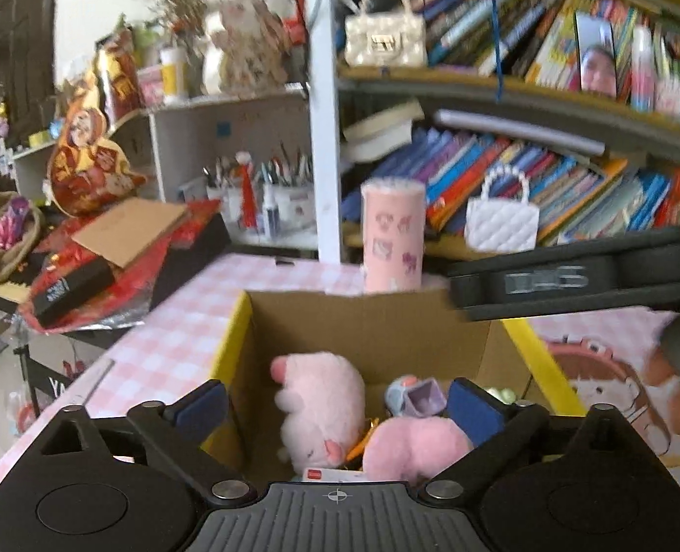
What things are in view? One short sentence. There are plush toys in a cardboard box, a pink tumbler, shelves of books, small white handbags and a checkered tablecloth.
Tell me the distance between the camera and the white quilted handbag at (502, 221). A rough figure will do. 22 inches
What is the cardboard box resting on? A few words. A pink-and-white checkered tablecloth
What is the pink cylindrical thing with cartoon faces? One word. Tumbler
